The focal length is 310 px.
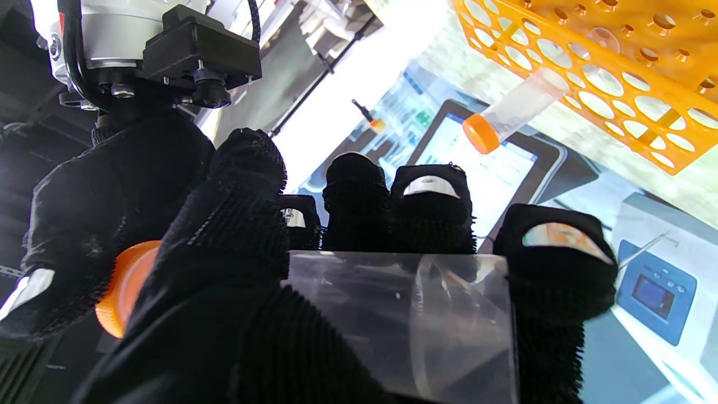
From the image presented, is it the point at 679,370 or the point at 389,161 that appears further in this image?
the point at 389,161

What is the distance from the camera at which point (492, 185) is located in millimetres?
731

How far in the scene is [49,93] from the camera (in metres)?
2.491

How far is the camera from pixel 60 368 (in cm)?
185.3

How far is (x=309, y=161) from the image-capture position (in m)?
1.205

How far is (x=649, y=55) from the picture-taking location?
211 mm

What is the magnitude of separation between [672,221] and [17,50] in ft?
12.462

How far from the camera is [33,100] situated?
94.83 inches

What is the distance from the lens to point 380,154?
1.028 metres

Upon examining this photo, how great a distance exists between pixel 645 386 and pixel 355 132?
3.134ft

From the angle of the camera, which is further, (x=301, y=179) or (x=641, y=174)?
(x=301, y=179)

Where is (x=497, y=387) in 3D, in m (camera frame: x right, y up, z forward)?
(0.033, -0.043, 0.070)

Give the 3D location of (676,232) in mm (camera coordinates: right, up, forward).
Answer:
(512, -51, 480)

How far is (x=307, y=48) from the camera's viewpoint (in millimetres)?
1820

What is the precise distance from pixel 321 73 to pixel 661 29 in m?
1.407

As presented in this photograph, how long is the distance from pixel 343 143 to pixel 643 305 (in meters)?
0.908

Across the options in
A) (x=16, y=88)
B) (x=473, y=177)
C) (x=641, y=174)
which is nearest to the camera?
(x=641, y=174)
